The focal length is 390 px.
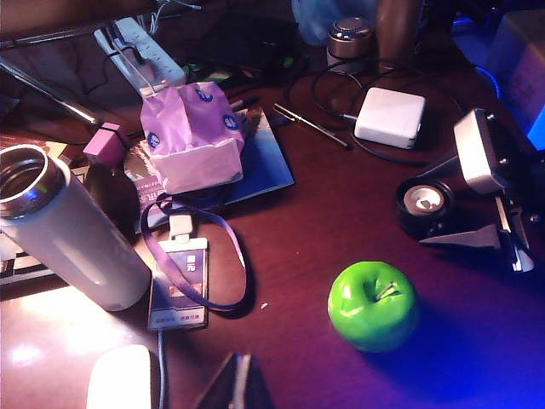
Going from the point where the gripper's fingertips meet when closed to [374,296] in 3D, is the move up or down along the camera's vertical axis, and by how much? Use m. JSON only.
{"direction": "down", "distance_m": 0.042}

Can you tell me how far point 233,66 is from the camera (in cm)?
60.4

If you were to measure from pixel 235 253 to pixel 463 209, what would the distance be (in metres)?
0.274

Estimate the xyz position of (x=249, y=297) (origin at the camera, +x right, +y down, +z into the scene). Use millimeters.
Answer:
(-33, 100, 419)

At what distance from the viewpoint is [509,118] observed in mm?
533

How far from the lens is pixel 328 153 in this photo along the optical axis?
0.528 m

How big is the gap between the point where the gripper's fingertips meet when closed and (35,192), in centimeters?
24.6

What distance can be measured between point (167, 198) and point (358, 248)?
0.242m

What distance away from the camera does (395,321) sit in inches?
12.84

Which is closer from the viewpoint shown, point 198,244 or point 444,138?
point 198,244

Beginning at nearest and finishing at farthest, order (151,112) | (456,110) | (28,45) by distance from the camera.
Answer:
1. (151,112)
2. (456,110)
3. (28,45)

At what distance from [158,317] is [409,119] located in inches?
15.31

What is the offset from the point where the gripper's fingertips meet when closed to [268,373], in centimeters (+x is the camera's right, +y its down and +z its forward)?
(-0.1, 12.4, 27.8)

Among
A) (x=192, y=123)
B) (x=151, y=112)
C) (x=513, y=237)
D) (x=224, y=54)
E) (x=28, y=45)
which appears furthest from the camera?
(x=28, y=45)

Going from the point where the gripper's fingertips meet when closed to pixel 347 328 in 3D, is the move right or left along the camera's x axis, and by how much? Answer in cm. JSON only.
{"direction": "right", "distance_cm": 6.8}

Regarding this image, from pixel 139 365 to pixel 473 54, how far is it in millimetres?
1874

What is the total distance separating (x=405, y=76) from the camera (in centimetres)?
60.0

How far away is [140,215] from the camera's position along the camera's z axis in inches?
19.04

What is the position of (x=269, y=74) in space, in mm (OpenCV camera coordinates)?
(-16, -208, 616)

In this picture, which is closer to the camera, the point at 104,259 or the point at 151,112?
the point at 104,259

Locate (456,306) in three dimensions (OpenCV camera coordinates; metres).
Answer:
(0.180, 0.102, 0.395)

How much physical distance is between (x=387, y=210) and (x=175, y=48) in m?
0.481

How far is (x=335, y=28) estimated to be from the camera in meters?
0.573

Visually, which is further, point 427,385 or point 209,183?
point 209,183

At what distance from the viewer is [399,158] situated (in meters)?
0.510

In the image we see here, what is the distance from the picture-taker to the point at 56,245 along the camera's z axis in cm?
30.9

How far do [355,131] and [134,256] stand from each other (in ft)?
1.053
